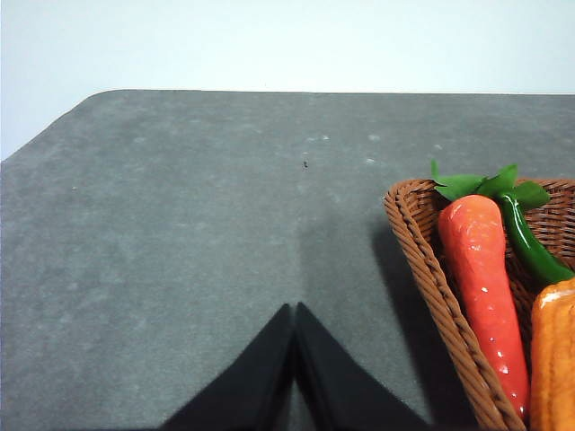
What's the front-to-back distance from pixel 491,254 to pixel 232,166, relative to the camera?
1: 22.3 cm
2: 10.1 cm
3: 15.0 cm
1
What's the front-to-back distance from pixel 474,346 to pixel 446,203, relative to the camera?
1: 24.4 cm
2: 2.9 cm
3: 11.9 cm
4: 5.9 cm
3
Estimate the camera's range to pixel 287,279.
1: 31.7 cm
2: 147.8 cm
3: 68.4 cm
1
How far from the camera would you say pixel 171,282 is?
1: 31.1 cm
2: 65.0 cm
1
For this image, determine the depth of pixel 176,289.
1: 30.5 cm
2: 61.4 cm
1
